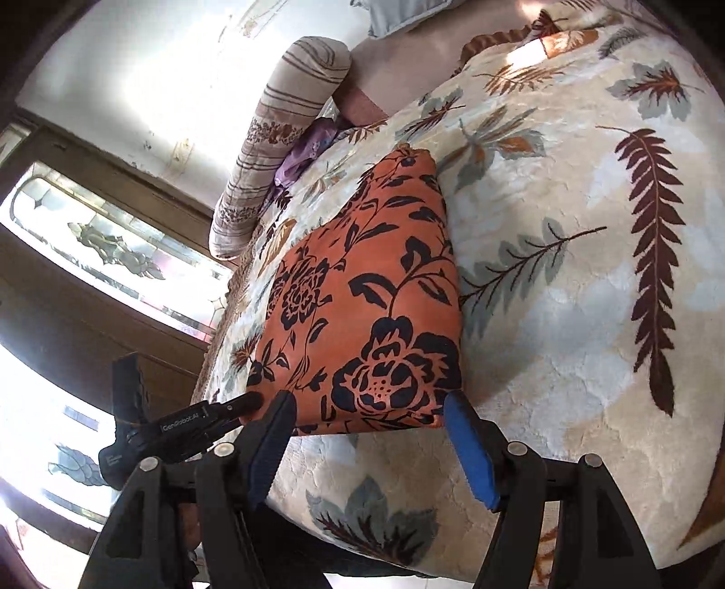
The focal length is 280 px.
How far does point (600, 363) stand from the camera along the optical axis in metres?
0.106

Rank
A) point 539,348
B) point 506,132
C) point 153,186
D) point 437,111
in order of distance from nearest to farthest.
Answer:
point 539,348
point 506,132
point 437,111
point 153,186

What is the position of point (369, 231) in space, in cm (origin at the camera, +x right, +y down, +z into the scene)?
(0.1, -7.0, 21.5)

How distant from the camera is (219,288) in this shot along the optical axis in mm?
1121

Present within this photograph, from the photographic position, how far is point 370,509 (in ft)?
0.558

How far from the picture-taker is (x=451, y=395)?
0.359 ft

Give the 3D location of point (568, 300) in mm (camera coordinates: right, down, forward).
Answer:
(119, -11, 134)

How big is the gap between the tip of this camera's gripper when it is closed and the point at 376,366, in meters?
0.025

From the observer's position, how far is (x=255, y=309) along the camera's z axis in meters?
0.531

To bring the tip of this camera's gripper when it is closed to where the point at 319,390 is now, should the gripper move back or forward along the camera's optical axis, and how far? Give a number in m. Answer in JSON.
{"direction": "forward", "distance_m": 0.051}

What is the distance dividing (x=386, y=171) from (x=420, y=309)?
18.5cm

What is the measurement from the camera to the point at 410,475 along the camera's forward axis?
0.160m

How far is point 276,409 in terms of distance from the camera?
0.098 m

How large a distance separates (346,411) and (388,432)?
0.150 ft

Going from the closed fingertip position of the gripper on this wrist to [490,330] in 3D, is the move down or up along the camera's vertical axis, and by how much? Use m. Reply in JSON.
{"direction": "up", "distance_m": 0.029}

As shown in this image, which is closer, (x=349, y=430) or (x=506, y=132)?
(x=349, y=430)

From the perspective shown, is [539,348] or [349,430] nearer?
[539,348]

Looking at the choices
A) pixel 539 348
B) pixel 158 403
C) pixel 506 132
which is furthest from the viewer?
pixel 158 403

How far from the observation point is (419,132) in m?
0.369

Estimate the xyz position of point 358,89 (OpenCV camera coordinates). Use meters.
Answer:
(-0.022, -0.533, 0.483)

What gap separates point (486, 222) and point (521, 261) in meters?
0.059

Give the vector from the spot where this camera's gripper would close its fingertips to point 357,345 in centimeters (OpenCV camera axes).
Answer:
(-0.7, -2.0, 4.0)

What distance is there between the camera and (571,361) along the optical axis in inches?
4.69

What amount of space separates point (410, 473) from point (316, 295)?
166 mm

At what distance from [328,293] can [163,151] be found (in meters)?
1.364

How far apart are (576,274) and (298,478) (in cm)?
28.8

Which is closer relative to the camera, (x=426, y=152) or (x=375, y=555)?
(x=375, y=555)
